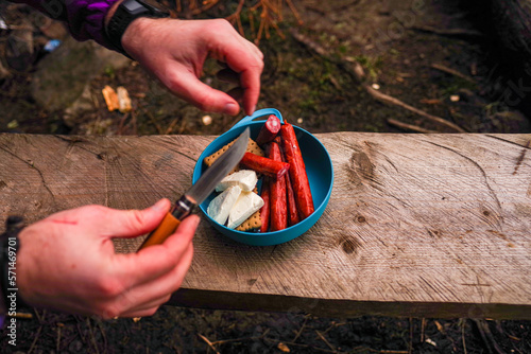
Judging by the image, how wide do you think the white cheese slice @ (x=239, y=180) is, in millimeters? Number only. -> 20
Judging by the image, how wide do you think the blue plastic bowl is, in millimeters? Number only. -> 154
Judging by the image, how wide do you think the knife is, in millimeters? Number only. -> 16
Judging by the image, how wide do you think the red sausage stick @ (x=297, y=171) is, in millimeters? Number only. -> 17
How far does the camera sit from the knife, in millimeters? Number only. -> 392
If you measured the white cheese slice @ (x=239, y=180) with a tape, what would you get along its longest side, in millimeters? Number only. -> 45
